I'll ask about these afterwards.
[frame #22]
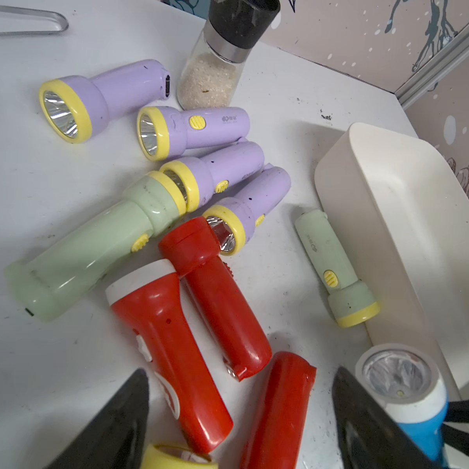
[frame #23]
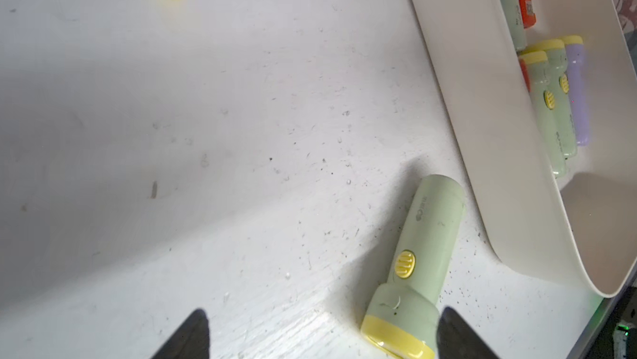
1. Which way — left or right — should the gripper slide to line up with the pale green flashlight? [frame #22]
right
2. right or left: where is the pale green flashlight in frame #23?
right
